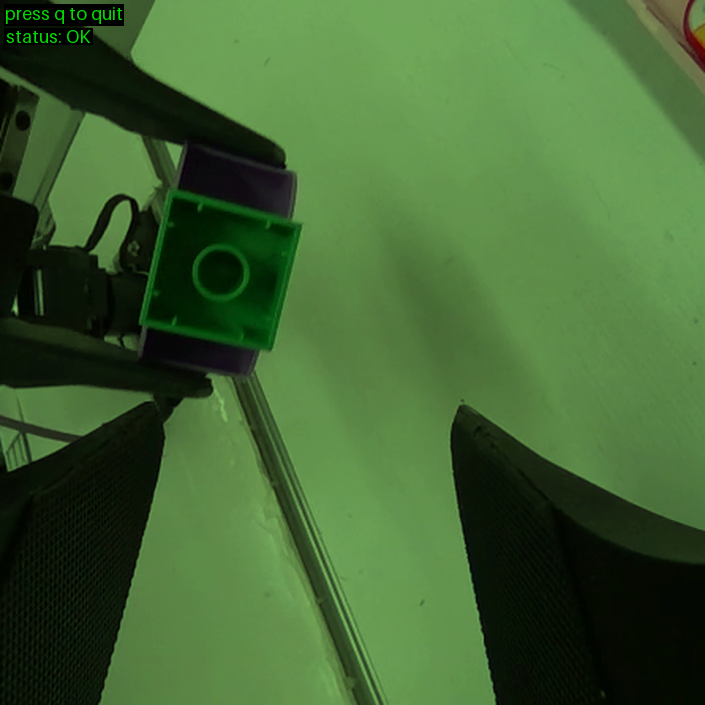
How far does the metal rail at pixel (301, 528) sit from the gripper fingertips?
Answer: 35.1 cm
